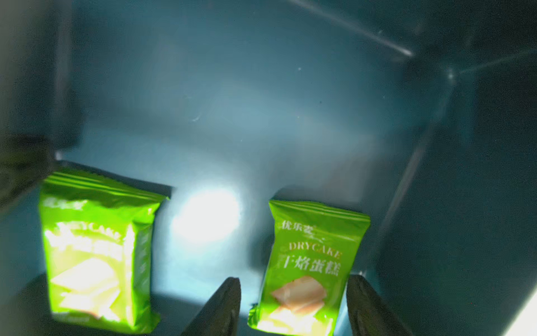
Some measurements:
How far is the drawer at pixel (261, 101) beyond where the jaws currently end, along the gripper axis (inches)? About 1.6 in.
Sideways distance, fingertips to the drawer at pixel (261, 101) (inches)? 0.5 in left, more or less.
